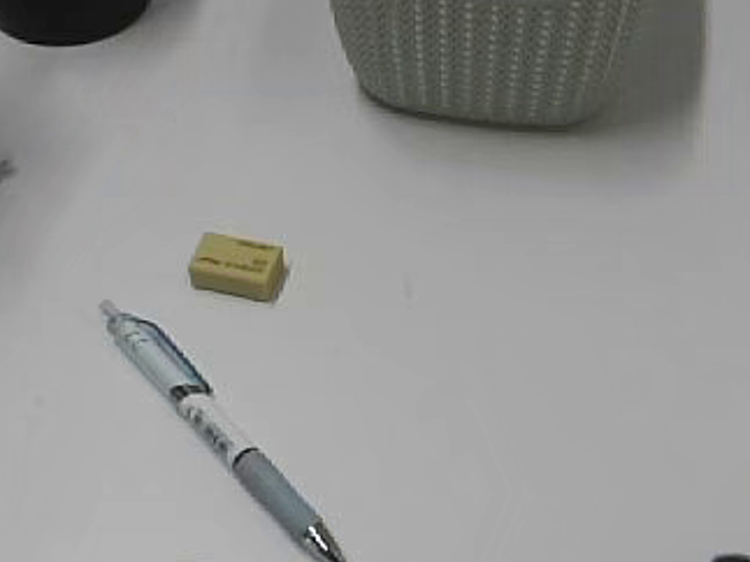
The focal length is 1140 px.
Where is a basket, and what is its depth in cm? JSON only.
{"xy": [498, 26], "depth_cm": 46.0}
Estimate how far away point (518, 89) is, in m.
0.487
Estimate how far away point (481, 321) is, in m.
0.441
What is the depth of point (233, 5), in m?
0.554
